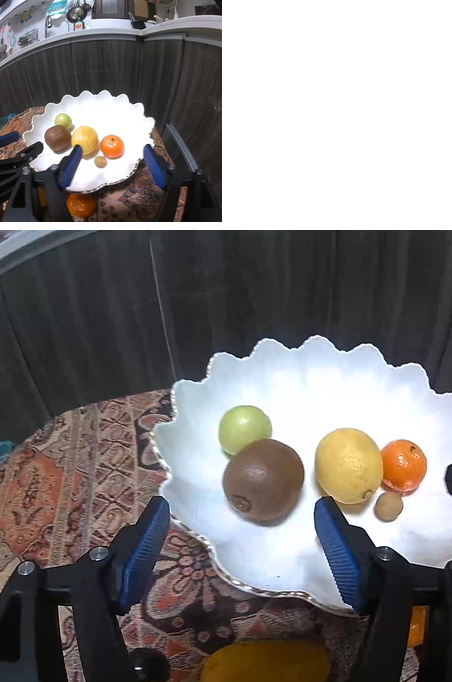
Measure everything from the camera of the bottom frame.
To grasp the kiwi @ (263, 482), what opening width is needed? 5.7cm
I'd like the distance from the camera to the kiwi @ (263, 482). 17.7cm
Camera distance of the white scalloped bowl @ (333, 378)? 29.5cm
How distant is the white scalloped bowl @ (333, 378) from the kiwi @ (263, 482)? 17.5cm
